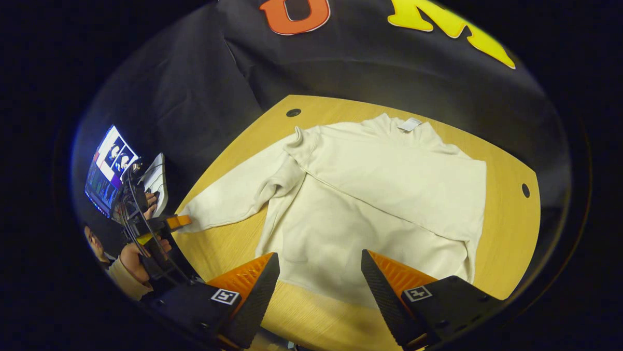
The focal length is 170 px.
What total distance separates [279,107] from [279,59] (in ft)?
0.815

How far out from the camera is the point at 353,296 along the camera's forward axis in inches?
7.61

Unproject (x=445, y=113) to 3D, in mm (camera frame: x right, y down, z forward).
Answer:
(428, -237, 370)

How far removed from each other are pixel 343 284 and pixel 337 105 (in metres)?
0.594

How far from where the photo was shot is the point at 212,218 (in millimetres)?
358

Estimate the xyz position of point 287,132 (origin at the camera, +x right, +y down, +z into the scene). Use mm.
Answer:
(-76, -152, 502)

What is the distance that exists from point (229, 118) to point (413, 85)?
34.15 inches

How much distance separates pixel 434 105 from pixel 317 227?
0.533 metres

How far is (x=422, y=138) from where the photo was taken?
367 millimetres

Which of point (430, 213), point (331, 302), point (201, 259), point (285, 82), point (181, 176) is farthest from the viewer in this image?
point (181, 176)

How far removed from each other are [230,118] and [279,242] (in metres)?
0.809

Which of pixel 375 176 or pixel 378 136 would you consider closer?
pixel 375 176

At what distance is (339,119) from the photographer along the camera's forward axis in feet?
1.613

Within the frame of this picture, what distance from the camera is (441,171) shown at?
0.292m

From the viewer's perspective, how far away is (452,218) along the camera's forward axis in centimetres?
22.2

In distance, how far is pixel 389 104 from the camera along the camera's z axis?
48.3 cm

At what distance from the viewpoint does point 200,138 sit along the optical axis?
847 millimetres

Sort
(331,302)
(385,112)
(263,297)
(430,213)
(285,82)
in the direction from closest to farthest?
(263,297), (331,302), (430,213), (385,112), (285,82)

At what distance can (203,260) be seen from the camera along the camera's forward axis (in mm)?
296

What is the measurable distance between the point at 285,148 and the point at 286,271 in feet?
0.948

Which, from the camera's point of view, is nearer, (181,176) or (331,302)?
(331,302)

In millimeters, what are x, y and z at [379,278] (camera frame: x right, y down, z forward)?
(47, 81, 88)

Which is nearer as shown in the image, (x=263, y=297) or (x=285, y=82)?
(x=263, y=297)
